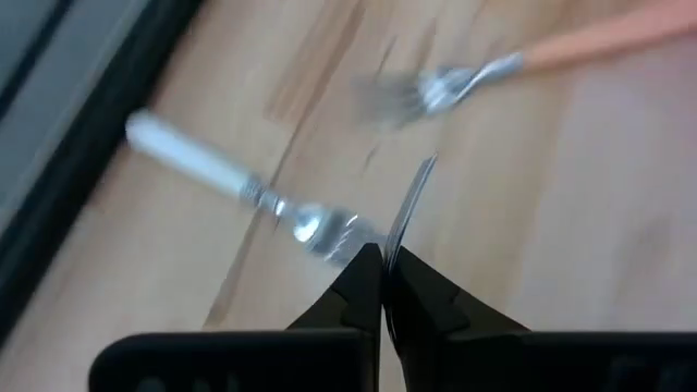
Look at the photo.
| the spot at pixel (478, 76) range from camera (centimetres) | 19.2 |
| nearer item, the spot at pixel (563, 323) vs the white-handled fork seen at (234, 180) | spot at pixel (563, 323) |
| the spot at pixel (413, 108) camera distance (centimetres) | 19.2 |
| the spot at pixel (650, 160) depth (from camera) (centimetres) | 17.2 |
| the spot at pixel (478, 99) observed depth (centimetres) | 19.0 |
